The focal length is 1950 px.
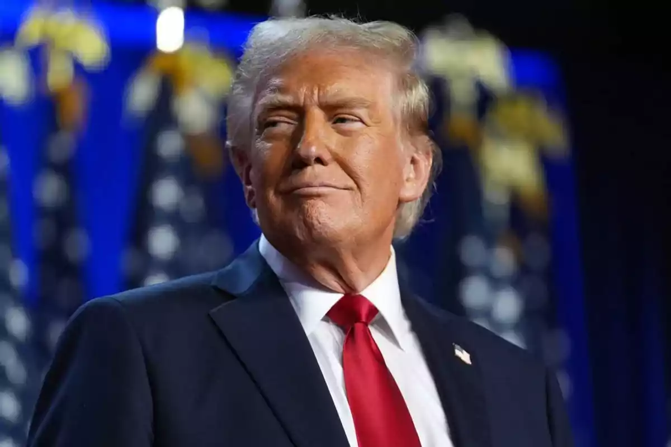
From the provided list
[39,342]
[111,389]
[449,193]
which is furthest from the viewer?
[449,193]

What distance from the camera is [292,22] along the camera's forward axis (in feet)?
11.3

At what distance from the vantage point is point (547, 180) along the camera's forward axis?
7.96m

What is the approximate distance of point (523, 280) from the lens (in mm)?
7754

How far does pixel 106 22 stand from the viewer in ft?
22.0

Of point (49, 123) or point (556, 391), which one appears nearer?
point (556, 391)

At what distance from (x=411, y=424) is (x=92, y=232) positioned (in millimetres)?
3568

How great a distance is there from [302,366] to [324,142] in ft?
1.37

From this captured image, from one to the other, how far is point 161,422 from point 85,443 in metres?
0.13

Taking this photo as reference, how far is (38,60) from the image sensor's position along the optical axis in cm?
641

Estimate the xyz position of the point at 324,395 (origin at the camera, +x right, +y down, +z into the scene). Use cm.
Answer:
(-2, 25, 285)

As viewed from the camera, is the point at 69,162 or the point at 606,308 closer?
the point at 69,162

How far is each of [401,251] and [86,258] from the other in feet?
4.88

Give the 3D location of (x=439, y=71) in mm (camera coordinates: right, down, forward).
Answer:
(413, -601, 7711)

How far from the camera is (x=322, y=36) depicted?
10.9 feet

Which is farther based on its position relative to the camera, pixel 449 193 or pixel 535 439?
pixel 449 193

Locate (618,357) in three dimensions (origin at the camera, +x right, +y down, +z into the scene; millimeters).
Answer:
(1139, 542, 7852)

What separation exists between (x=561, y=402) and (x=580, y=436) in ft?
13.7

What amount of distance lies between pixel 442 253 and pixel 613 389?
952 millimetres

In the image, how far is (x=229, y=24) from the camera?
7.11m

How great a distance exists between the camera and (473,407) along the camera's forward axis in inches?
128

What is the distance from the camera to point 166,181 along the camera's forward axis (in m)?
6.70

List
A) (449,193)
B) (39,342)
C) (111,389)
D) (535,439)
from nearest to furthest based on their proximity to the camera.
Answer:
(111,389) < (535,439) < (39,342) < (449,193)
